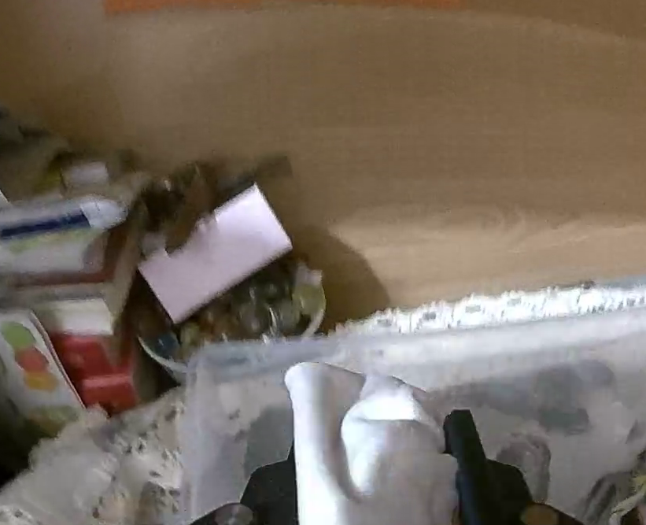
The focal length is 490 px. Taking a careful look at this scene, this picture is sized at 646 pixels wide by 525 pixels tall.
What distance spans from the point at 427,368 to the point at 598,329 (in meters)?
0.129

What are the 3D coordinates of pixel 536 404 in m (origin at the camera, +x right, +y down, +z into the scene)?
(0.118, 0.078, 0.242)

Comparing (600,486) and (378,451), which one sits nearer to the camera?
(378,451)

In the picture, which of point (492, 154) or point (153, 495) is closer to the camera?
point (153, 495)

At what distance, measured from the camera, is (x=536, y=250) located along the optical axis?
361 mm

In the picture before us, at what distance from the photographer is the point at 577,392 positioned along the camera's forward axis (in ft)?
0.809

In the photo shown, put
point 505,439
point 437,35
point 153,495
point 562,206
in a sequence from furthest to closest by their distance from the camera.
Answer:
1. point 562,206
2. point 437,35
3. point 505,439
4. point 153,495

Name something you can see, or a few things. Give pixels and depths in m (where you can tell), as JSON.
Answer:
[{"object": "white cloth pouch", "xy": [365, 504], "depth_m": 0.080}, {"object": "clear plastic box", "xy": [467, 346]}]

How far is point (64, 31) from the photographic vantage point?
226mm

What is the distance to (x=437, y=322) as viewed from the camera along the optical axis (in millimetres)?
297

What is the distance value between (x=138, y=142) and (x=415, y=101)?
0.170 metres

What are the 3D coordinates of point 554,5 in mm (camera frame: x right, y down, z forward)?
(145, -175, 260)

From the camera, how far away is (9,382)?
0.193 meters

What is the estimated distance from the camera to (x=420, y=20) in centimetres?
26.0

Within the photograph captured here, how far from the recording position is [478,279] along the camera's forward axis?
0.366 metres

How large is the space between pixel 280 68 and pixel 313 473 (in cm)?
23.7

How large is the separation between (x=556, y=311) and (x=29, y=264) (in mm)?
314

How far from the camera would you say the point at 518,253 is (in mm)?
360
